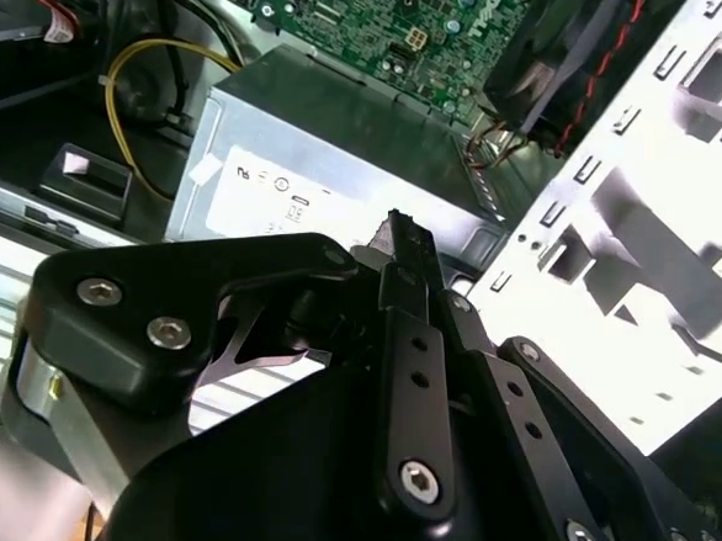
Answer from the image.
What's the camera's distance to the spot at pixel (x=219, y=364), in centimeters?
Approximately 10cm.
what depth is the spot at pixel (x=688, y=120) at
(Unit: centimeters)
Approximately 33cm.
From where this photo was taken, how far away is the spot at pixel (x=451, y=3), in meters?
Approximately 0.30m.
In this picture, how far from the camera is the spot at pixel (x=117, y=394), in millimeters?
Approximately 73mm.
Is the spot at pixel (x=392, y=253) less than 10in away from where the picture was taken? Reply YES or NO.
YES.
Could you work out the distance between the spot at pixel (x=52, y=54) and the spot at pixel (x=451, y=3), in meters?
Approximately 0.23m.
